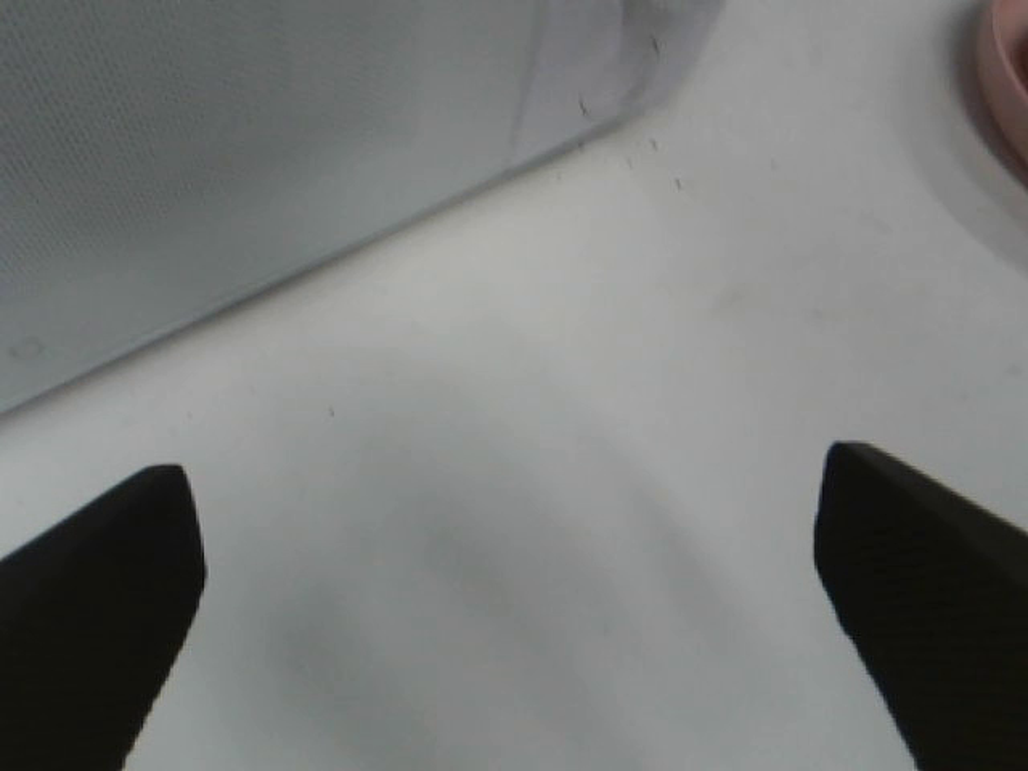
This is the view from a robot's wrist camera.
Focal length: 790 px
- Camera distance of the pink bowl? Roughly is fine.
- 39 centimetres
